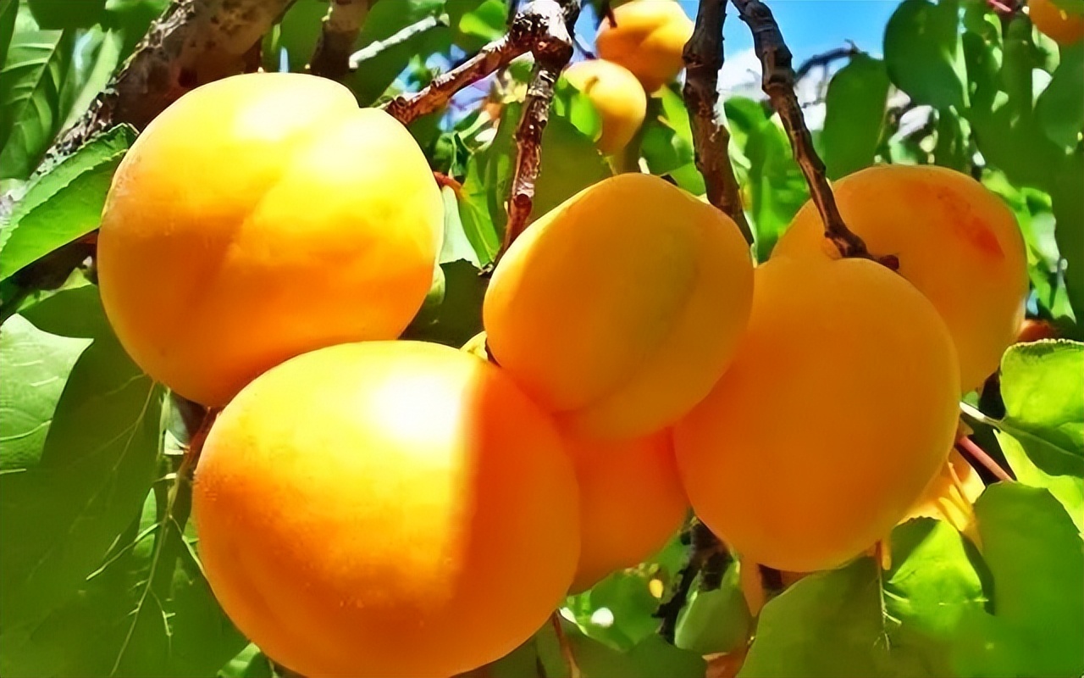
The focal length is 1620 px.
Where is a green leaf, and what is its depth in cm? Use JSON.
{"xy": [873, 612], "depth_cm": 25.9}
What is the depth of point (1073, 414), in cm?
29.3
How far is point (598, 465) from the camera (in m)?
0.235
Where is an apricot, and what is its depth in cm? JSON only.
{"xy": [263, 230], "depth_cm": 22.5}
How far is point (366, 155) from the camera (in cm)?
23.2
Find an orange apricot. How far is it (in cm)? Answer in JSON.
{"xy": [385, 511], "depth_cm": 20.8}
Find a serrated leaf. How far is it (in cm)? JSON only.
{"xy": [854, 115], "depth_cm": 39.2}
